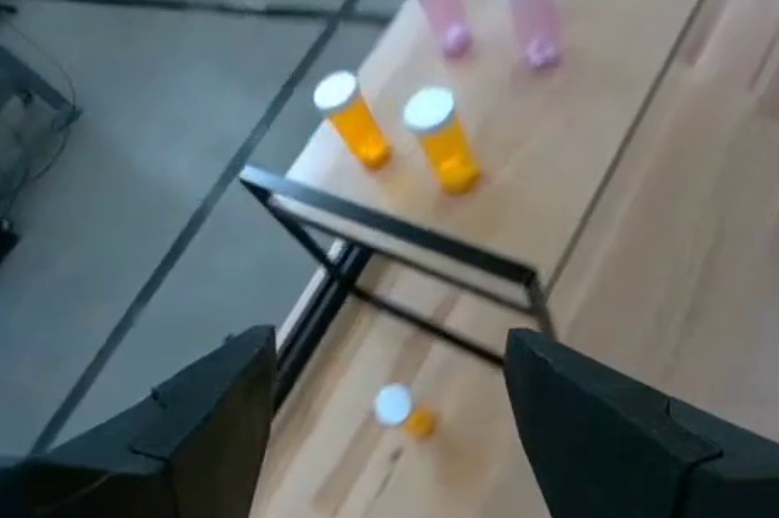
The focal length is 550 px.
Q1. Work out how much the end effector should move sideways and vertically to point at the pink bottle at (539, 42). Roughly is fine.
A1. 100 millimetres to the right; 67 millimetres up

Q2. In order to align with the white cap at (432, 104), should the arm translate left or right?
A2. right

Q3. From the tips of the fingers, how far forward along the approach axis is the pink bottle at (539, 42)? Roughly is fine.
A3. 248 millimetres

